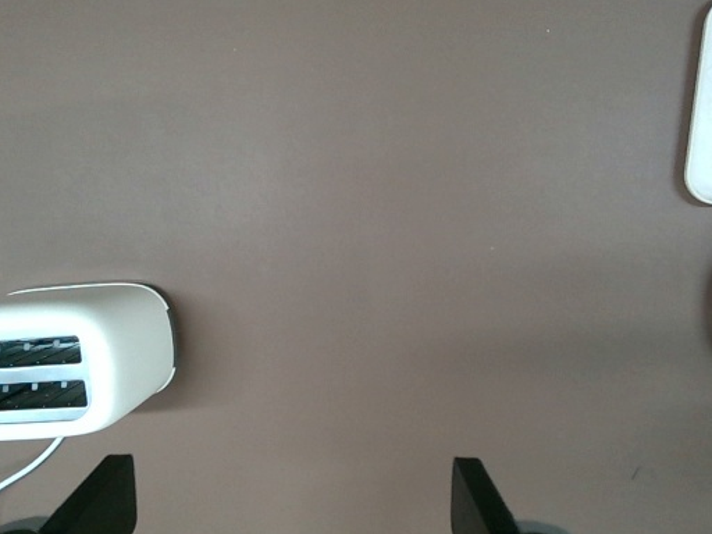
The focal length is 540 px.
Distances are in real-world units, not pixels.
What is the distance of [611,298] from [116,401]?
0.538 m

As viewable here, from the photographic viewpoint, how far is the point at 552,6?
1.960 ft

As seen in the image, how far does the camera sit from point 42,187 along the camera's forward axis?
62.1 cm

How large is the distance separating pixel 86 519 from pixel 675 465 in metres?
0.697

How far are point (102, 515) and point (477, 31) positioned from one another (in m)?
0.604

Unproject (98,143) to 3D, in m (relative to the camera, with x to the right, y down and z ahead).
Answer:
(-0.301, -0.143, 0.616)

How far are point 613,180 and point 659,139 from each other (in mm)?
63

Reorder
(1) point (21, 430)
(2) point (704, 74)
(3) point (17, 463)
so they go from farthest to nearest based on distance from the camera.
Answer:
(3) point (17, 463) → (2) point (704, 74) → (1) point (21, 430)

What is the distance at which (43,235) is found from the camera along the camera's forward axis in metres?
0.626

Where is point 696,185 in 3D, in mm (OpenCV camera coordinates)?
(368, -88, 604)

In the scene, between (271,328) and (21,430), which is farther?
(271,328)

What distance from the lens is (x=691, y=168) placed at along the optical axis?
1.980 ft

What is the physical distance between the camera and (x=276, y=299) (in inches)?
24.69

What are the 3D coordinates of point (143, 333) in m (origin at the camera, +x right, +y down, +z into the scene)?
(-0.223, 0.069, 0.551)

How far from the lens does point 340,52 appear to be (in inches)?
23.79

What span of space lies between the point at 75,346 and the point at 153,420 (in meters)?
0.170

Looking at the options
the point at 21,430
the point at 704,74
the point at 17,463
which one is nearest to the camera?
the point at 21,430

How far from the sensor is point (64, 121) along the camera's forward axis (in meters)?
0.614

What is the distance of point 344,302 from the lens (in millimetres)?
626

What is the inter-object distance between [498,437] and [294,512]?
0.264 meters

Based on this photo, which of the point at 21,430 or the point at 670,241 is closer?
the point at 21,430

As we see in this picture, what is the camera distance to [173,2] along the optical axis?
23.72 inches
